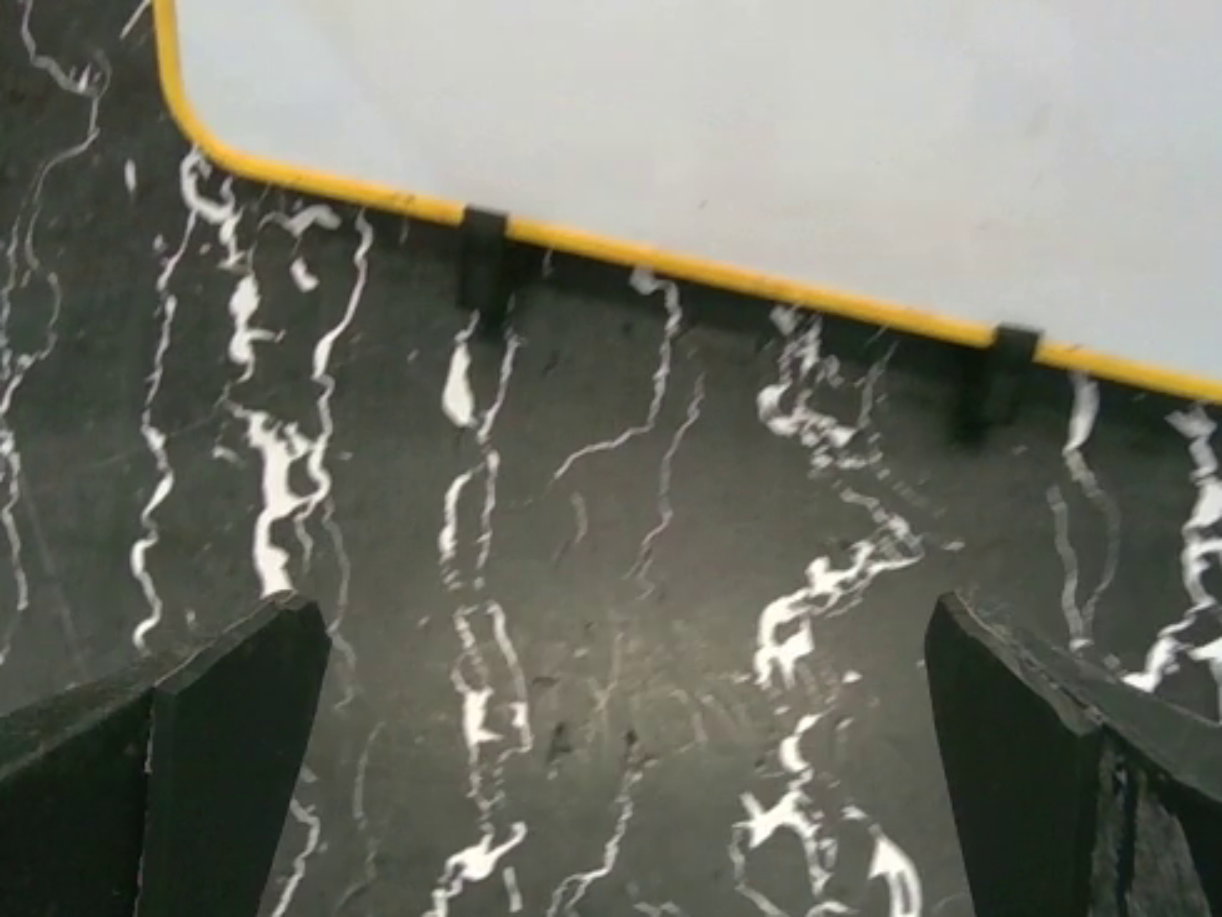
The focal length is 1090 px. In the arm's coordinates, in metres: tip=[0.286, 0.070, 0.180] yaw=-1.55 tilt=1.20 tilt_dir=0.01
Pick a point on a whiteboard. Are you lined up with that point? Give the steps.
Whiteboard: at (1075, 111)
Where the gripper would land if it went straight down: (628, 741)
Offset right in the picture ≈ 0.116 m
Offset up in the picture ≈ 0.151 m
Picture right, in the arm's axes = (cos(yaw), sin(yaw)) = (cos(-1.55), sin(-1.55)) = (0.021, -1.000)
Picture up, in the arm's axes = (-sin(yaw), cos(yaw)) = (1.000, 0.021)
Move = offset right × picture right + offset up × picture up = 0.116 × (0.021, -1.000) + 0.151 × (1.000, 0.021) = (0.153, -0.113) m
Target = tip + move = (0.286, 0.070) + (0.153, -0.113) = (0.439, -0.043) m
Length of the move = √(0.153² + (-0.113)²) = 0.190 m
Lined up (within 0.02 m)? 0.190 ≥ 0.02, so no
